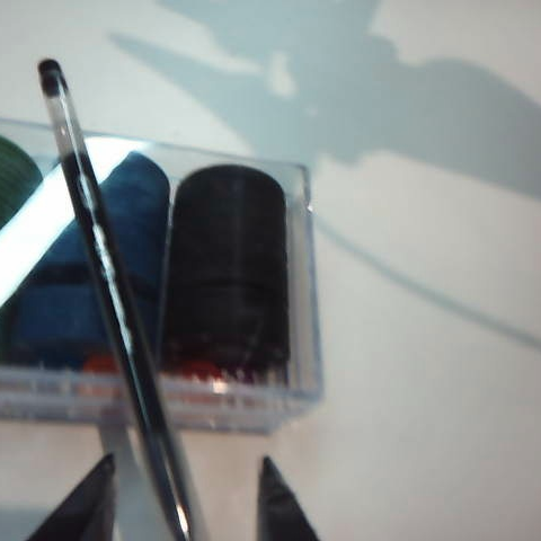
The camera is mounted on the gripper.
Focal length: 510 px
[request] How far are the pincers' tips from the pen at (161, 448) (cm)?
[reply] 1.6
